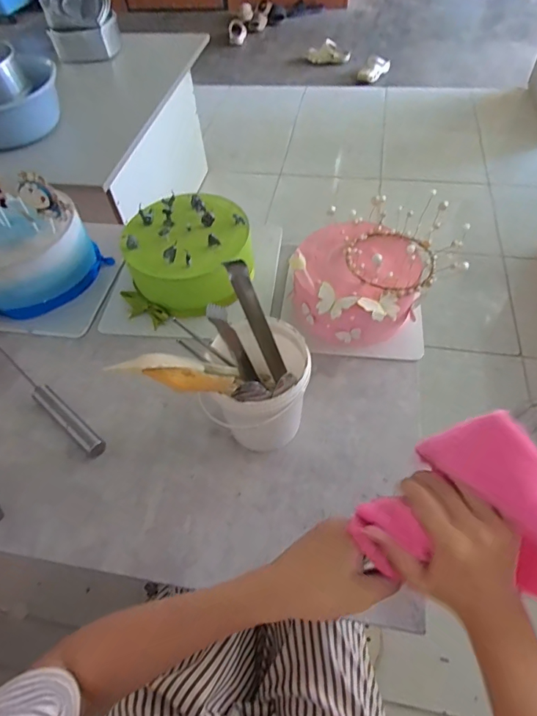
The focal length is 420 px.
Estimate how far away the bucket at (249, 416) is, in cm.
48.9
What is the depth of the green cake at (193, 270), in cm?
65.4
